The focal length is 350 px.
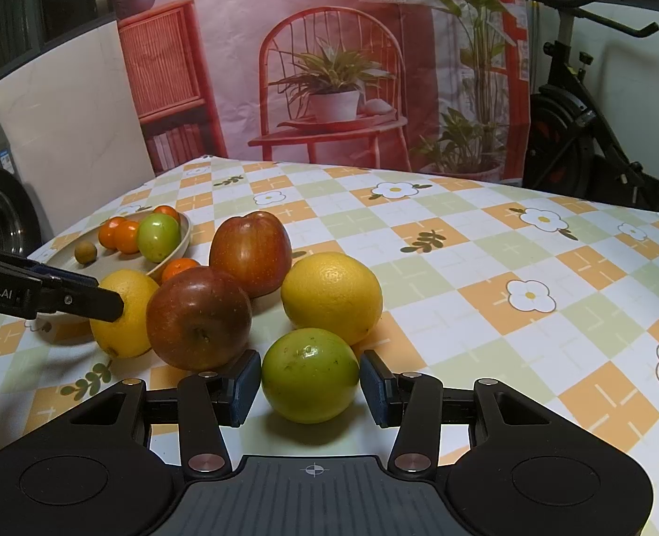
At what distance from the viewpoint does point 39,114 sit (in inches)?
33.81

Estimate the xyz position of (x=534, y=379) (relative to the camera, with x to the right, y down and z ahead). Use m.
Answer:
(0.118, 0.062, 0.168)

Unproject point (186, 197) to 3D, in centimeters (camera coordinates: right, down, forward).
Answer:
(-21.0, -10.6, 48.2)

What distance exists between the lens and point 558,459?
50mm

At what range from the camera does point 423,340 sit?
0.208 m

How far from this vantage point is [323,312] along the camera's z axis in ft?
0.602

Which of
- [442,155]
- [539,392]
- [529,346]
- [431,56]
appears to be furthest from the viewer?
[442,155]

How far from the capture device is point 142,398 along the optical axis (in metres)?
0.077

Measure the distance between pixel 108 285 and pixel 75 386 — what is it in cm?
8.2

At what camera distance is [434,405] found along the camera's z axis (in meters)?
0.080

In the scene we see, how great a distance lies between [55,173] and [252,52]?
0.895 m

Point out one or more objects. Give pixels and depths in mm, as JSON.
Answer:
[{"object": "green fruit", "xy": [310, 374], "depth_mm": 131}, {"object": "tablecloth", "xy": [490, 278], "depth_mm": 251}]

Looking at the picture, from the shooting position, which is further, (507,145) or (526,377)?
(507,145)

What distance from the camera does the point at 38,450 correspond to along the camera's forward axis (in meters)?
0.044

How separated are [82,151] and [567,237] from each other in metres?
1.391

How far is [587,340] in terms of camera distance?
18.1cm

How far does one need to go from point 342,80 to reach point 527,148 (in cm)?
77.7

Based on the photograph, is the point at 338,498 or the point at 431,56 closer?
the point at 338,498
